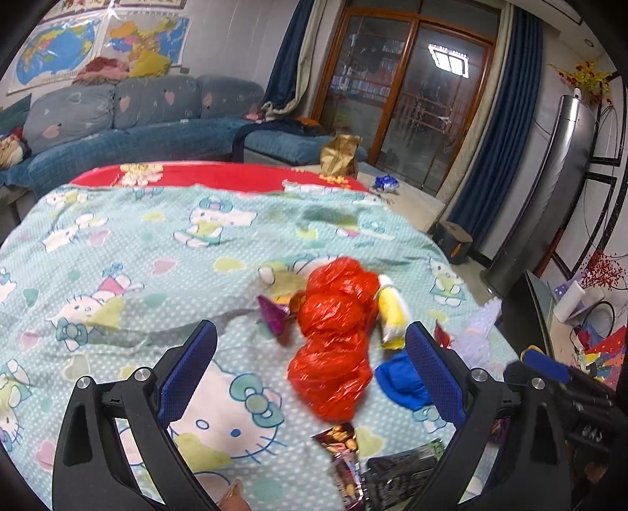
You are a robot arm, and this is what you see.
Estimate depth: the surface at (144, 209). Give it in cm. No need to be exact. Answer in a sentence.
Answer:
It's 30 centimetres away.
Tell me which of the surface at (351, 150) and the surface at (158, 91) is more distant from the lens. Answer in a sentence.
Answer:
The surface at (158, 91) is the more distant one.
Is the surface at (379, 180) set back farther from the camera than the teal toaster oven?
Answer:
This image doesn't seem to have a teal toaster oven in it.
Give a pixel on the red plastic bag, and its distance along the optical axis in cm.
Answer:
(334, 342), 16 centimetres
